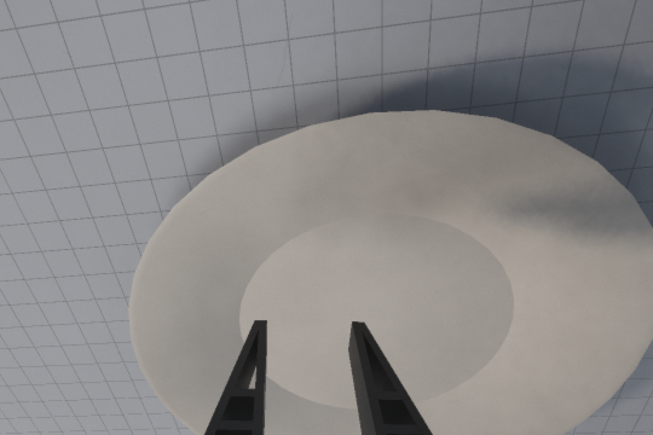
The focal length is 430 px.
Aligning with the plate located at (410, 251). Lateral correction? Vertical correction? Right 43 millimetres, then up 2 millimetres.
The spot at pixel (190, 23): lateral and vertical shift needed to align the TCP? Left 38 millimetres, then up 84 millimetres.
Give me the in-plane correction for aiming the gripper at the spot at pixel (411, 212). Right 40 millimetres, then up 21 millimetres.
In the approach direction, what's the distance between the fingertips and the plate located at (410, 251)? 44 millimetres.
Along the tool's pointing axis, how far past the tip is the spot at pixel (411, 212)? 43 millimetres.
Is the spot at pixel (190, 23) still farther away than 27 millimetres along the line the tool tip is pointing? (Y/N) Y.
